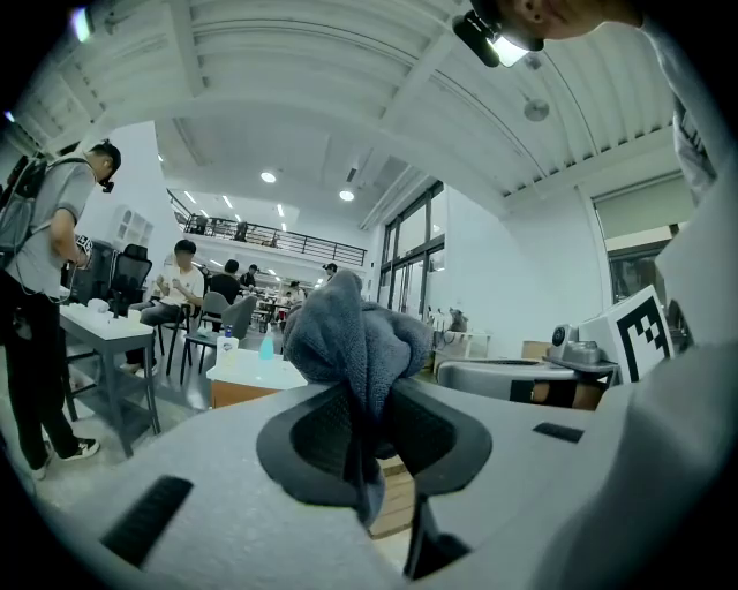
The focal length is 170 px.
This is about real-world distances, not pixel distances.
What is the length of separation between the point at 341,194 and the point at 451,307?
502.7 cm

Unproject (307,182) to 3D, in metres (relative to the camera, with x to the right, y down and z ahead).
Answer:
(-2.022, -3.574, 4.885)

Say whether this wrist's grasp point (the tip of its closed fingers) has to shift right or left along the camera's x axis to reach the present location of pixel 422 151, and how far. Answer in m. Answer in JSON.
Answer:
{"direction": "right", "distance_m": 0.521}

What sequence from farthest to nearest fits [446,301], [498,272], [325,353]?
[446,301]
[498,272]
[325,353]

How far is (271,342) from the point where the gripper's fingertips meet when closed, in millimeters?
1014

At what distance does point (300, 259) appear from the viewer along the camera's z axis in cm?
613.7

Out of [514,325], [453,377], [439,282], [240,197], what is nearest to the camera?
[453,377]

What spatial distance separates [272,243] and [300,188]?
7.224 feet

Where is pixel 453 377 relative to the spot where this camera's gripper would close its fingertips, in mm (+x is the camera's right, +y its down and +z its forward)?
(56, 11, 9)

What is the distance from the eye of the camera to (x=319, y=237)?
637.0 centimetres

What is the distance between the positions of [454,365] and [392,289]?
5.421 meters

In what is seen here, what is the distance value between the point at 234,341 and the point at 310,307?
798 millimetres

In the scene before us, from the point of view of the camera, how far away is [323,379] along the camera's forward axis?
0.095m

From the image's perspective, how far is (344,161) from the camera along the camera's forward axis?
161.08 inches

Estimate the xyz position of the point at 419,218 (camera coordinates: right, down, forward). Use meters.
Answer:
(1.421, -2.175, 4.718)

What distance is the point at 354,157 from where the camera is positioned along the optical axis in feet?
12.921

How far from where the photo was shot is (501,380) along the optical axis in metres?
0.091

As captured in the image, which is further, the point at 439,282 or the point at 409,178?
the point at 409,178

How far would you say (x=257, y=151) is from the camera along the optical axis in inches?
134.45

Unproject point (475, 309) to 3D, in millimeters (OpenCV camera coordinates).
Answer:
(1624, 250, 2437)

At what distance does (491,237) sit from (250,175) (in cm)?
657.5

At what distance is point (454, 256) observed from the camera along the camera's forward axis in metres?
2.984

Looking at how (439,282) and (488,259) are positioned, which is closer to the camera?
(488,259)

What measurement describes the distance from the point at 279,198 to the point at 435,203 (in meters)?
5.147

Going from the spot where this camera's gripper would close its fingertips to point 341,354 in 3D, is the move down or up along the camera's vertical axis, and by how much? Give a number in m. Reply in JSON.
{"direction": "up", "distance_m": 0.019}

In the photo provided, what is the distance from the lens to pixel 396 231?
226.92 inches

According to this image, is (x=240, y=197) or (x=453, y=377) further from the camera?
(x=240, y=197)
